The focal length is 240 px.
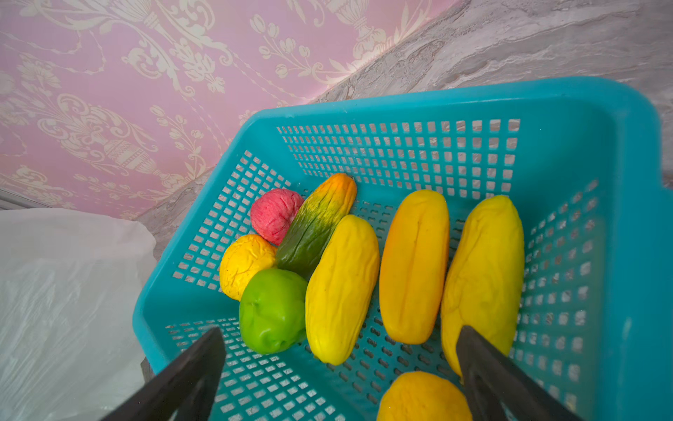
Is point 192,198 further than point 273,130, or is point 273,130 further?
point 192,198

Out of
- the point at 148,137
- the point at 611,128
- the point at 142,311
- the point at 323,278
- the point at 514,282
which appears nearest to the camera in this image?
the point at 611,128

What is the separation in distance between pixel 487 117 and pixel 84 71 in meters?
0.600

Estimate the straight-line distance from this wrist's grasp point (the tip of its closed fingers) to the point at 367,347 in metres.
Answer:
0.145

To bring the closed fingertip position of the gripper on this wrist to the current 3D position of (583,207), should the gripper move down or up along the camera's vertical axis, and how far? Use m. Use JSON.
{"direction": "up", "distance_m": 0.049}

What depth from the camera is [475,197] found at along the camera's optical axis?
0.215m

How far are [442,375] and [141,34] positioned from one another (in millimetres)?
571

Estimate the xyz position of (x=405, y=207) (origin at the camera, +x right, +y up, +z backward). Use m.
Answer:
(0.061, -0.002, -0.213)

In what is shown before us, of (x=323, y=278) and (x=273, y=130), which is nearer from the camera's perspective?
(x=323, y=278)

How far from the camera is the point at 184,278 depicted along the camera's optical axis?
0.274 metres

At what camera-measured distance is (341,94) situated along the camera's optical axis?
419 millimetres

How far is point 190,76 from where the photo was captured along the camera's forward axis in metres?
0.427

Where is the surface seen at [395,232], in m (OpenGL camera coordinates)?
(0.050, -0.022, -0.206)

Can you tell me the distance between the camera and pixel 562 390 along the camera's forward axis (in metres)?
0.101

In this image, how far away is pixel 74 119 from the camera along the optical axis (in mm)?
456

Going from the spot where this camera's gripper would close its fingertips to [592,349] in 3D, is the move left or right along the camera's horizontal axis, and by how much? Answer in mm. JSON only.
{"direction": "right", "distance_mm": 99}

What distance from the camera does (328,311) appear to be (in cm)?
18.7

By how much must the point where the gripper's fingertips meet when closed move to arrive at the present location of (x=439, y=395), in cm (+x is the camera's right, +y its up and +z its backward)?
(6.0, -5.3, -4.3)

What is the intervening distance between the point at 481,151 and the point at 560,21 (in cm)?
23.4

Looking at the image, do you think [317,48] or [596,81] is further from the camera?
[317,48]

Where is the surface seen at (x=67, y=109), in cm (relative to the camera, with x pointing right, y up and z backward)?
(-50.5, 16.6, -44.1)

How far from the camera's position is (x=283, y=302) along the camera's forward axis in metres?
0.208

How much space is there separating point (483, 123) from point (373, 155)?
0.343 feet

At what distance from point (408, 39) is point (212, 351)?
1.536 feet

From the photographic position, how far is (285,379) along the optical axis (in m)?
0.210

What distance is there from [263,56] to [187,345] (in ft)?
1.375

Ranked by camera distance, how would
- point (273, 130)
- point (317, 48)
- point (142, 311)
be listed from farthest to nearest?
1. point (317, 48)
2. point (273, 130)
3. point (142, 311)
